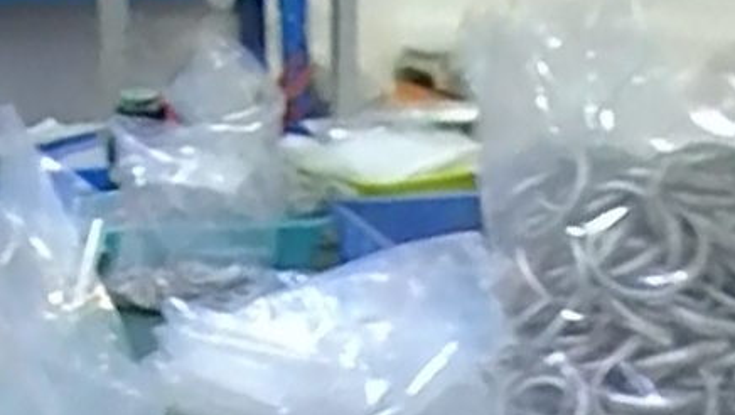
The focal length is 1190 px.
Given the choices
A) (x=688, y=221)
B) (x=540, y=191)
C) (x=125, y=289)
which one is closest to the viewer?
(x=688, y=221)

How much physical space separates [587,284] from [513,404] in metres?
0.092

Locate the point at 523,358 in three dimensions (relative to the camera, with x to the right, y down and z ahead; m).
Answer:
(0.097, 0.094, 0.743)

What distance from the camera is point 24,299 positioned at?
73.3 cm

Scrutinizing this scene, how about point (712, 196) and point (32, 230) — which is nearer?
point (712, 196)

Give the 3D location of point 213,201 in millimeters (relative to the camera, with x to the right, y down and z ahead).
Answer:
(-162, -6, 1255)

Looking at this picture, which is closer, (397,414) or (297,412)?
(397,414)

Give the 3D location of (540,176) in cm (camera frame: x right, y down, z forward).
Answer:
(11.0, -2.0, 76.2)

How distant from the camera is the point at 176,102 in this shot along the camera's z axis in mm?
1420

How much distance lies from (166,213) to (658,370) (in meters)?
0.672

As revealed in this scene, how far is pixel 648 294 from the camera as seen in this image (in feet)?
2.281

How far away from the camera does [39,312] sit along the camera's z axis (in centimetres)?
73.8

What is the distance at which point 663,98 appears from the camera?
0.714 meters

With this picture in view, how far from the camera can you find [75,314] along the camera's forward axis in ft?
2.450

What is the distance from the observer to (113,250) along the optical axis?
1.236 meters

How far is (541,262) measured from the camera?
742mm

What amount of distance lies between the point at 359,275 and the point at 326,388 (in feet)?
0.632

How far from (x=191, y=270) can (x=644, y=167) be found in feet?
1.934

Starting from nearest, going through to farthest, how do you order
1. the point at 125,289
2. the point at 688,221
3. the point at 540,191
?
the point at 688,221 → the point at 540,191 → the point at 125,289

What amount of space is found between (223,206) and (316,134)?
1.126 ft

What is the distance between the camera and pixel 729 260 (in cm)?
70.5

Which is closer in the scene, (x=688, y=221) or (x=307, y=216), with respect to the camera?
(x=688, y=221)

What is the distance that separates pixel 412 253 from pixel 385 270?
0.042 meters
